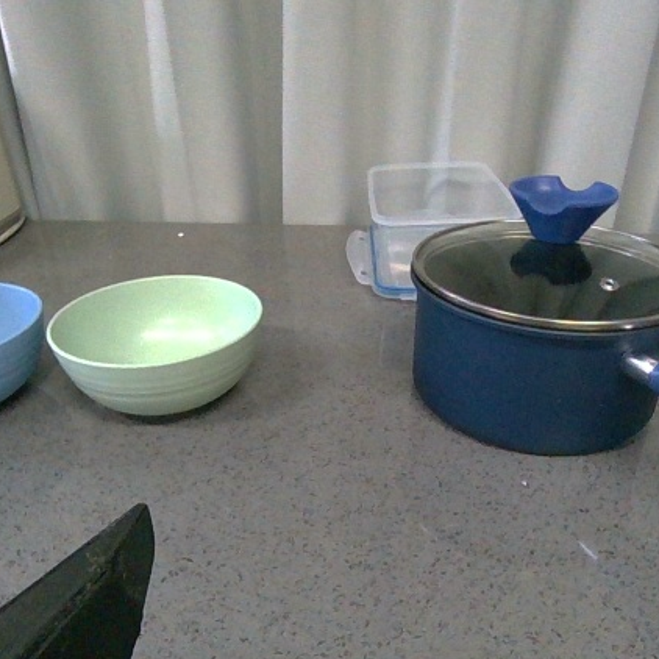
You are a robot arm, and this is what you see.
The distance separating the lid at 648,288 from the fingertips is 30.7 centimetres.
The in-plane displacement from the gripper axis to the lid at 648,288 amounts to 16.2 centimetres right and 5.9 centimetres down.
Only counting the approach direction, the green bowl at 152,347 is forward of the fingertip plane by 32.7 centimetres.
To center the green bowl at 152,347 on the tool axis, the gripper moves 15.0 centimetres left and 13.5 centimetres down.
